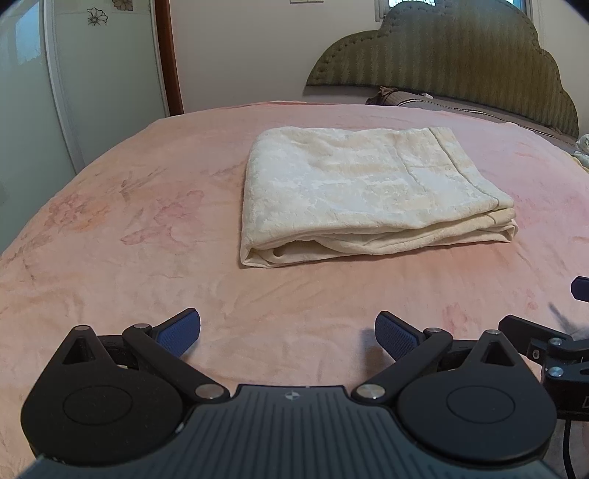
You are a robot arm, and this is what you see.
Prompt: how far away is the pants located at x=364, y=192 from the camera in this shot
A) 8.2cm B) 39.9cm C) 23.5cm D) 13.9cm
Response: C) 23.5cm

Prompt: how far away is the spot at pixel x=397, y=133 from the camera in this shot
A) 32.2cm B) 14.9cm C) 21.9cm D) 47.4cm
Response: A) 32.2cm

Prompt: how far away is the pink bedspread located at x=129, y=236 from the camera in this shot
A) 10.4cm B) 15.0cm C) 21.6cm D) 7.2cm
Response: C) 21.6cm

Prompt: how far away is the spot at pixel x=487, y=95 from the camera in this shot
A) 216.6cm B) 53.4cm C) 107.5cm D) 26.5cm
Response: C) 107.5cm

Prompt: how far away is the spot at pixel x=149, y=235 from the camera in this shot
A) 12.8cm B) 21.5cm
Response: B) 21.5cm

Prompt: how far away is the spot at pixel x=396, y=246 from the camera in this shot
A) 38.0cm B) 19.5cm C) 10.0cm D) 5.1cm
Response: B) 19.5cm

